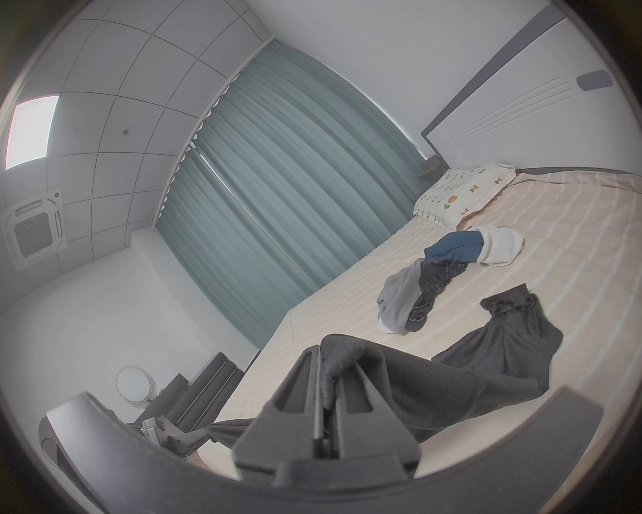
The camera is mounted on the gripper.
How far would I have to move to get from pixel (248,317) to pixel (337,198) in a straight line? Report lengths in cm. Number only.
207

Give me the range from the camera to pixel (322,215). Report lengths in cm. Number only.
168

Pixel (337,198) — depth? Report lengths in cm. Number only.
160

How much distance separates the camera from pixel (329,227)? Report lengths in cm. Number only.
170

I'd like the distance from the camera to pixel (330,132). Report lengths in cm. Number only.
141

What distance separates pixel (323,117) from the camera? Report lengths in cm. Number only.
138

